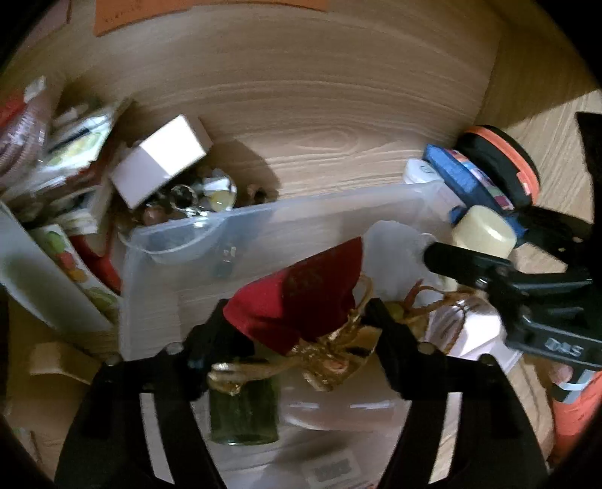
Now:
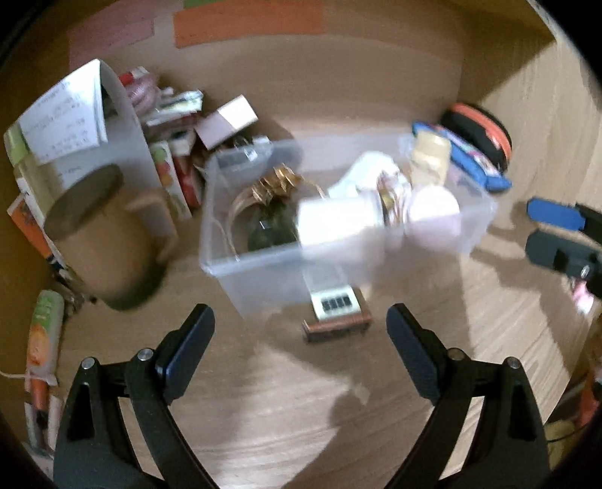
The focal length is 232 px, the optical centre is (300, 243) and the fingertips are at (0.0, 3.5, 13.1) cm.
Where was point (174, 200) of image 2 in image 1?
[96, 293]
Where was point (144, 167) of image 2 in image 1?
[39, 263]
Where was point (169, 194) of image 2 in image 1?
[86, 289]
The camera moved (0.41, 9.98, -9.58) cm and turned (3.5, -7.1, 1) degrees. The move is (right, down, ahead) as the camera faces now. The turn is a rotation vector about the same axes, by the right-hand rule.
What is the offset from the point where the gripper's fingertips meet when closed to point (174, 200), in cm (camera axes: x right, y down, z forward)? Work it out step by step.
Match in image 1: (96, 293)
Lens distortion: too large to triangulate
Depth by eye ≈ 23.8 cm
Right of the camera ≈ -14.8 cm
Down from the camera ≈ -5.0 cm
Offset = (right, down, depth) − fingertips = (-14.8, -5.0, 23.8) − (0.0, 3.5, 13.1) = (-14.8, -8.5, 10.7) cm
Would closing now pinch that exact spot? no
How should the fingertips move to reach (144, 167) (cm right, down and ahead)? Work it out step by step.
Match in image 1: (39, 263)
Lens distortion: too large to triangulate
Depth by eye ≈ 18.9 cm
Right of the camera ≈ -16.1 cm
Down from the camera ≈ -7.9 cm
Offset = (right, down, depth) − fingertips = (-16.1, -7.9, 18.9) − (0.0, 3.5, 13.1) = (-16.1, -11.4, 5.8) cm
Would closing now pinch that exact spot? no
